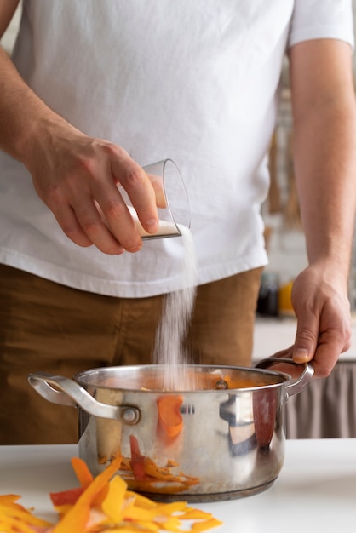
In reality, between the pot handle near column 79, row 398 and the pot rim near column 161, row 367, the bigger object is the pot rim.
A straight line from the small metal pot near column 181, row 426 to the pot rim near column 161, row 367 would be 21 cm long.
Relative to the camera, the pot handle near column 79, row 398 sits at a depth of 107 cm.
